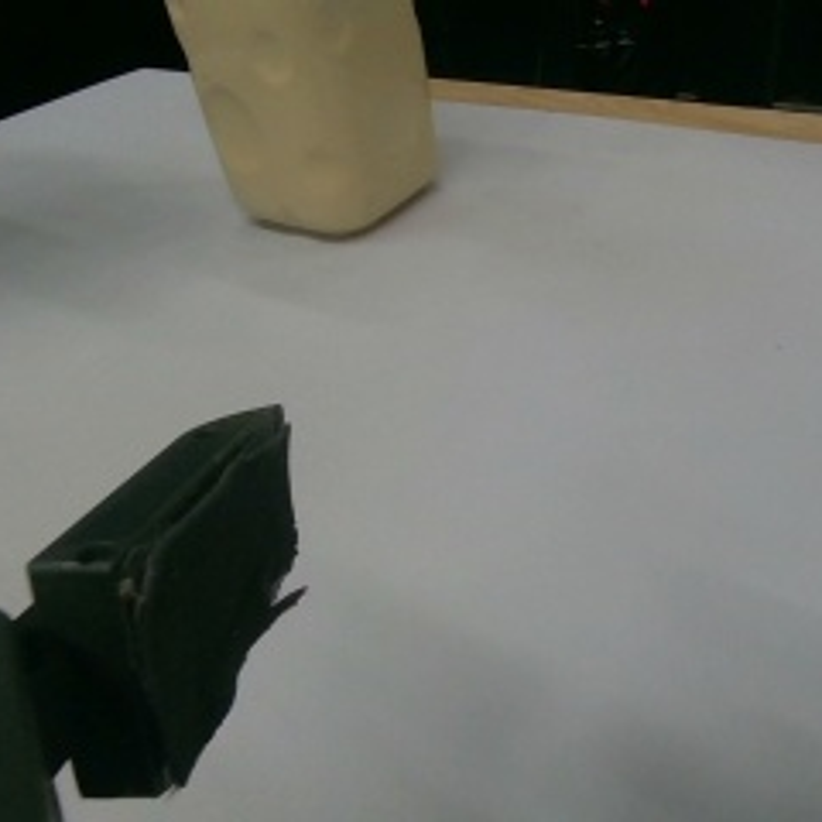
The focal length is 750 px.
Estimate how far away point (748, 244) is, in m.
0.308
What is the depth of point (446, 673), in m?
0.172
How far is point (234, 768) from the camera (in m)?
0.159
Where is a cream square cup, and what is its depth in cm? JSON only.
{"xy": [309, 104], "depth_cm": 30.0}
